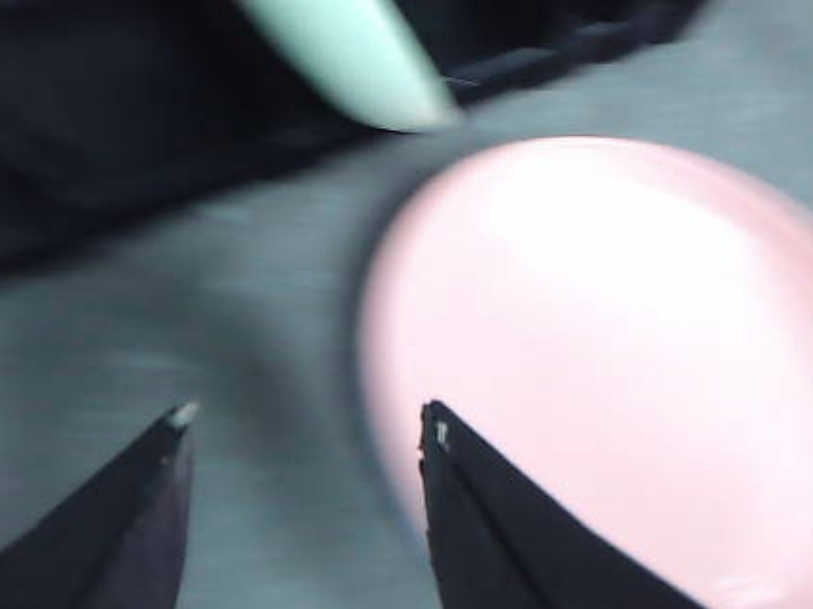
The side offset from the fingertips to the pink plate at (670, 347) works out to 13.2 cm right.
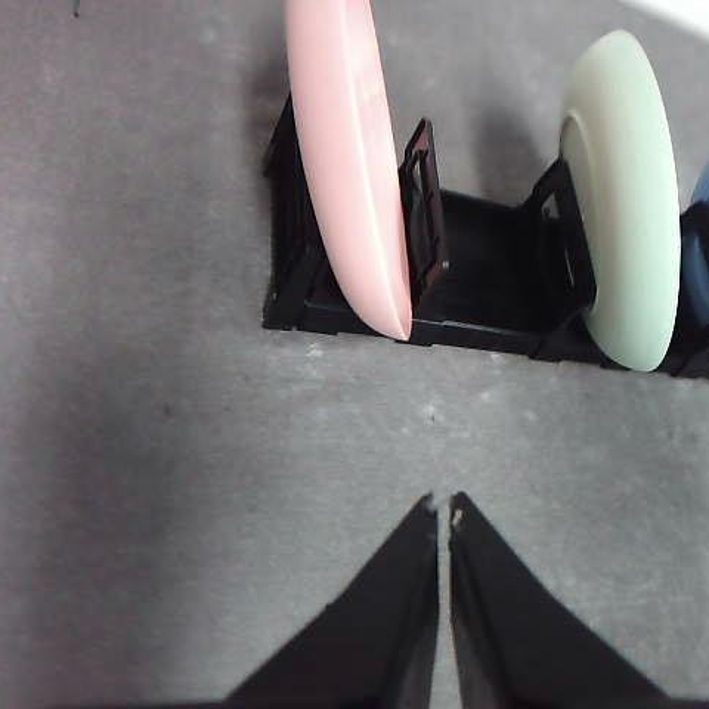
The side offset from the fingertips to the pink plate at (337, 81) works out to 4.0 cm left.
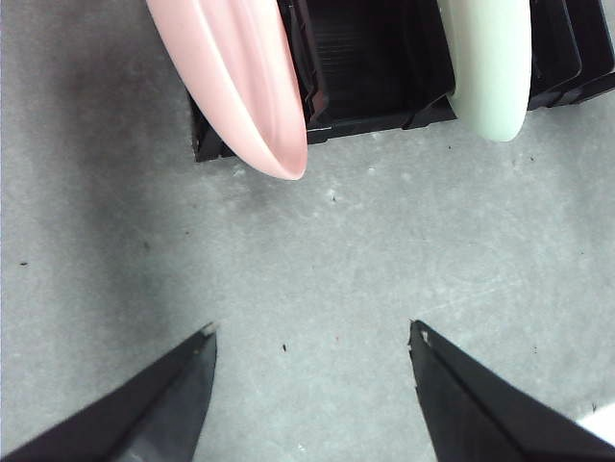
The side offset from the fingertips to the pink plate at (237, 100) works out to 3.3 cm left.
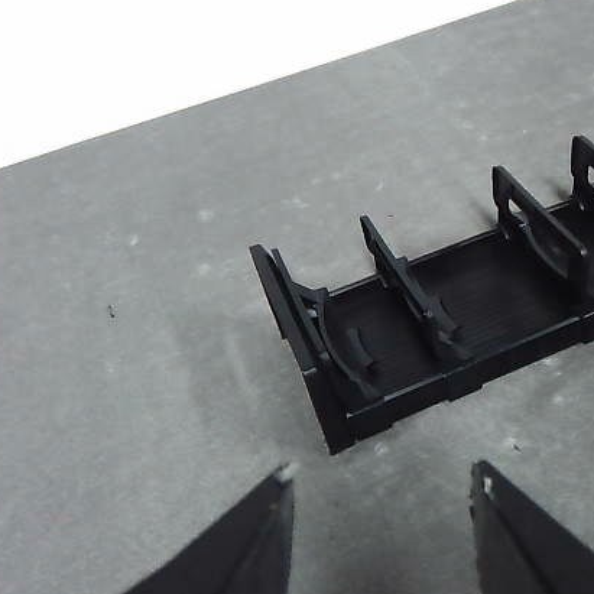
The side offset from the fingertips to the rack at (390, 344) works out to 0.4 cm right.
